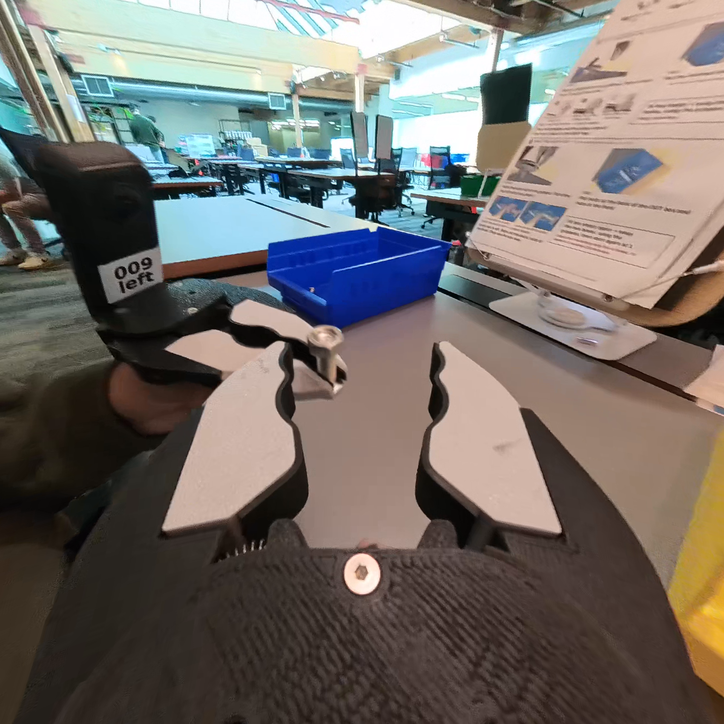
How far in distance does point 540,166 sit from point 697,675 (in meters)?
0.57

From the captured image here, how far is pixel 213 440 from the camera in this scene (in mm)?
79

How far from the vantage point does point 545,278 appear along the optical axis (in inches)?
16.67

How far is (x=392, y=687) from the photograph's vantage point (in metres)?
0.04

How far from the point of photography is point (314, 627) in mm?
44

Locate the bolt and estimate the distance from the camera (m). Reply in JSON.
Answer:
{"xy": [327, 352], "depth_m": 0.148}

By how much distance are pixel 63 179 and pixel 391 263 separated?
1.366 ft

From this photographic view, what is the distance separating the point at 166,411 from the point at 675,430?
0.49 metres

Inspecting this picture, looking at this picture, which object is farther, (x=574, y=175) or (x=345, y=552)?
(x=574, y=175)

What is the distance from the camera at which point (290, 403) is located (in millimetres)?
105

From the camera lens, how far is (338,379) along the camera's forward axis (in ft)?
0.56

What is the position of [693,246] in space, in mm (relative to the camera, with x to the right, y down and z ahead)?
(353, -123, 323)

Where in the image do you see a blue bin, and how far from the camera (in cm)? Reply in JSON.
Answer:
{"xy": [360, 274], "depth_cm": 47.0}

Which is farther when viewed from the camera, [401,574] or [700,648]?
[700,648]

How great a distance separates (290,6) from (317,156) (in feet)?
7.69

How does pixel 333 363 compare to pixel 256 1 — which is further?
pixel 256 1

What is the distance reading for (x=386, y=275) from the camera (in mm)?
510

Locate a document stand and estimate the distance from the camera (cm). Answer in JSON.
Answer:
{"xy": [607, 157], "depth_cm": 40.1}

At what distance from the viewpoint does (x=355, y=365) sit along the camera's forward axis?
42.5 cm

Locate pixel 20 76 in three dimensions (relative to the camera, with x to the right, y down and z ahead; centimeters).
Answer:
(-358.0, -299.8, 318.8)
